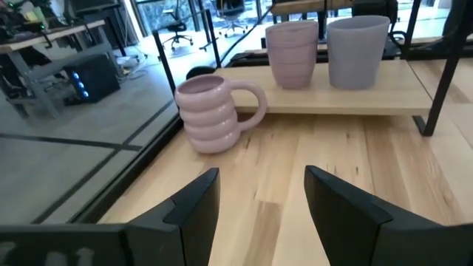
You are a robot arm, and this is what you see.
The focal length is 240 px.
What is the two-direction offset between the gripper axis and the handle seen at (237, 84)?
1.3cm left and 0.5cm up to line up with the handle seen at (237, 84).

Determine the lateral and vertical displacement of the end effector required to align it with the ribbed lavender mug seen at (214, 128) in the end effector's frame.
To center the ribbed lavender mug seen at (214, 128) on the tool axis, the gripper moves 4.7cm left and 5.6cm down.

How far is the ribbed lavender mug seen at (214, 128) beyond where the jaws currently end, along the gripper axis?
23.8cm.

